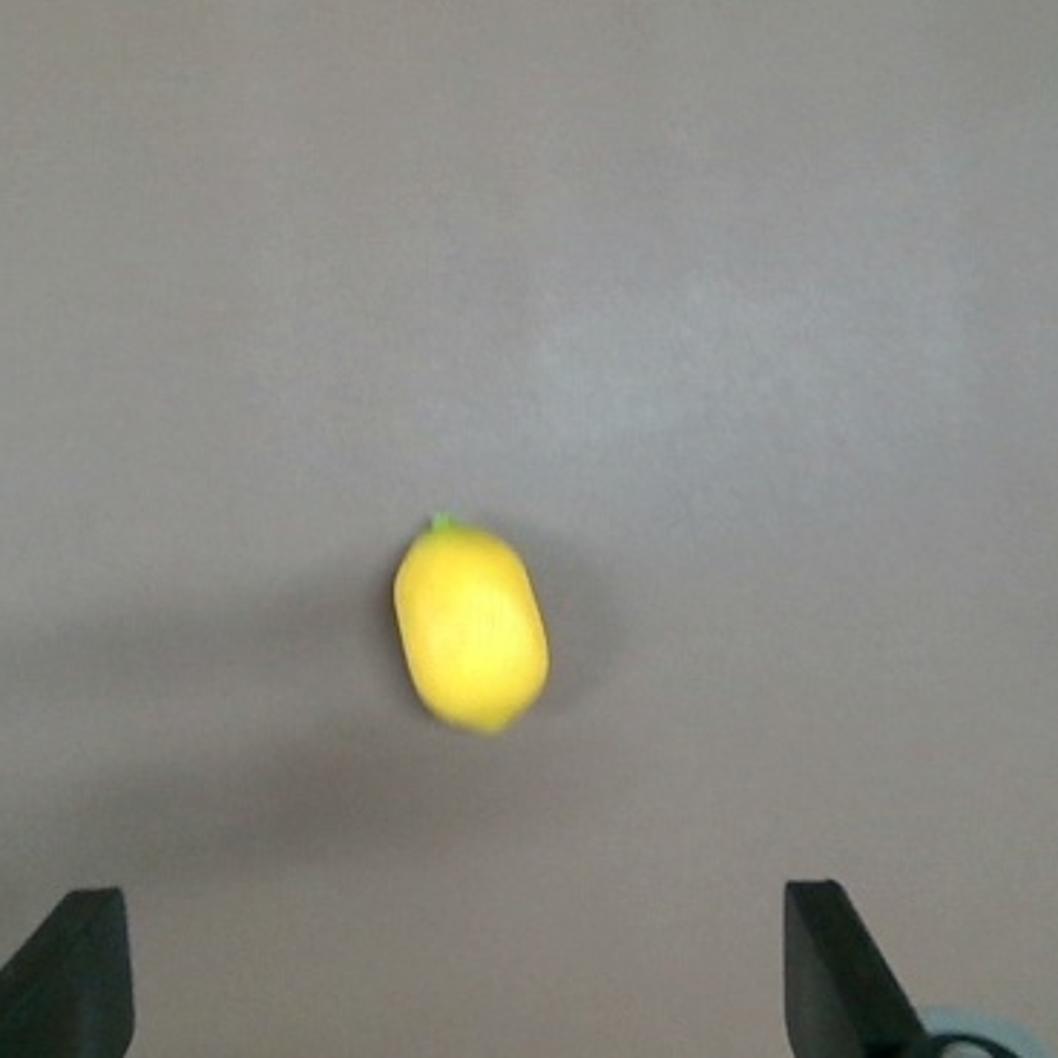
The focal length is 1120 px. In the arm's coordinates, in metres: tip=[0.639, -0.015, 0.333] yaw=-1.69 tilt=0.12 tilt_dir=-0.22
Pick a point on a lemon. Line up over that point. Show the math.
Lemon: at (470, 625)
Spot straight below the gripper: (492, 650)
Offset right in the picture ≈ -0.008 m
Offset up in the picture ≈ 0.010 m
Picture right, in the arm's axes = (cos(yaw), sin(yaw)) = (cos(-1.69), sin(-1.69)) = (-0.119, -0.993)
Picture up, in the arm's axes = (-sin(yaw), cos(yaw)) = (0.993, -0.119)
Move = offset right · picture right + offset up · picture up = -0.008 · (-0.119, -0.993) + 0.010 · (0.993, -0.119) = (0.011, 0.007) m
New position = tip + move = (0.639, -0.015) + (0.011, 0.007) = (0.650, -0.008) m
Length of the move = √(0.011² + 0.007²) = 0.013 m
Already lined up (within 0.02 m)? 0.013 < 0.02, so yes
